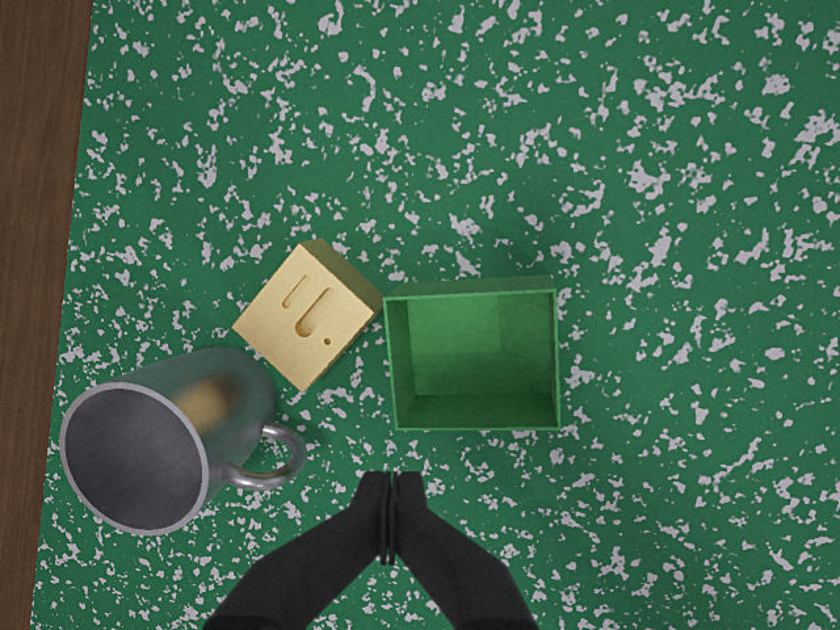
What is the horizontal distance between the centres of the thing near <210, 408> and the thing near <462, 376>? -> 18.4 cm
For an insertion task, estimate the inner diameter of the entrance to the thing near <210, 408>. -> 8.2 cm
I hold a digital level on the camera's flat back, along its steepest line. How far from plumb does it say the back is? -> 74°
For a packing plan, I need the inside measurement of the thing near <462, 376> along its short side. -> 7.3 cm
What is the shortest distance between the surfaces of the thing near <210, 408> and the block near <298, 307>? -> 2.2 cm
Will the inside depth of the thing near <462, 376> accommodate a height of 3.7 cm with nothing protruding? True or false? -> True
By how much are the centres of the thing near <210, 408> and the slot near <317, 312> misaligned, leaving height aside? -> 11.1 cm
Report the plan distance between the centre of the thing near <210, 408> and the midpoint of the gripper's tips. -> 17.2 cm
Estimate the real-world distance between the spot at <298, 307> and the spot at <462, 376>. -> 11.2 cm
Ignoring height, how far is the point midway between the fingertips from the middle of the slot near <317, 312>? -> 8.3 cm
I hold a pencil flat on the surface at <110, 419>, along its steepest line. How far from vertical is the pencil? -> 3°
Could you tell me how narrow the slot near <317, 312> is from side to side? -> 1.1 cm
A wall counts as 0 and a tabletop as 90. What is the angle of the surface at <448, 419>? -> 0°
